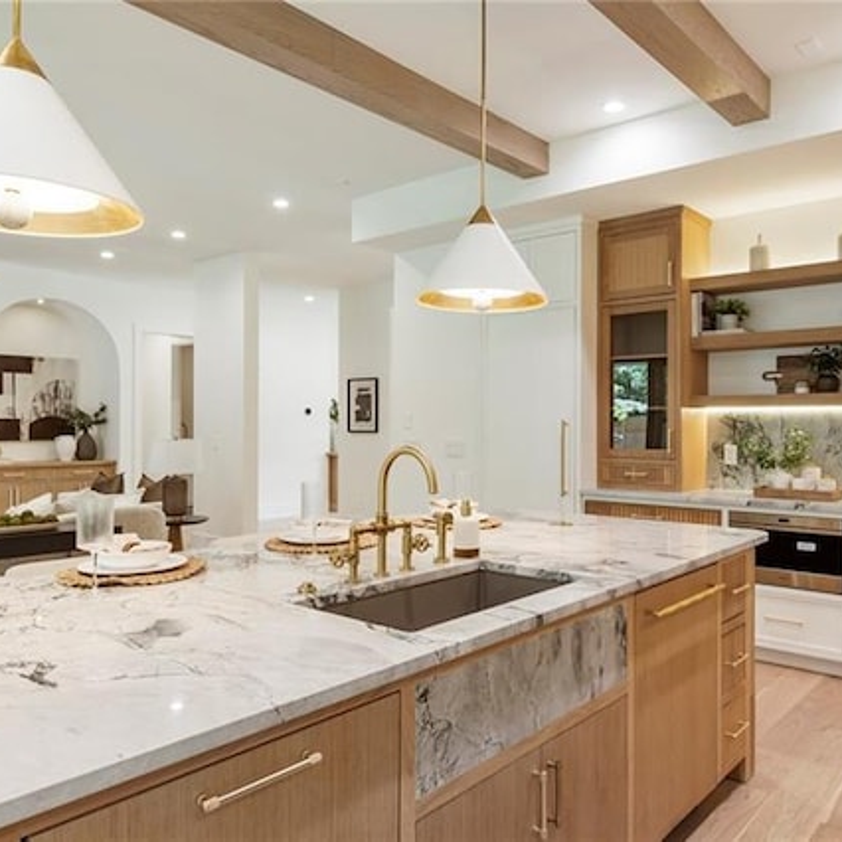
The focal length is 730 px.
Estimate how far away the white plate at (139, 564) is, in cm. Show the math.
Edges: (77, 566), (186, 562)
Physical size: about 27.1 cm
Size in pixels = sqrt((186 - 77)^2 + (566 - 562)^2) = 109 px
Distance = focal length * physical size / size in pixels = 730 * 27.1 / 109 = 181.5 cm
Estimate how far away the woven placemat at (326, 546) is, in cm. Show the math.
Edges: (263, 545), (373, 546)
Physical size: about 33.5 cm
Size in pixels = sqrt((373 - 263)^2 + (546 - 545)^2) = 110 px
Distance = focal length * physical size / size in pixels = 730 * 33.5 / 110 = 222.3 cm
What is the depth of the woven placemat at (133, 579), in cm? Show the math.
Edges: (58, 581), (205, 568)
Physical size: about 35.4 cm
Size in pixels = sqrt((205 - 58)^2 + (581 - 568)^2) = 148 px
Distance = focal length * physical size / size in pixels = 730 * 35.4 / 148 = 174.6 cm
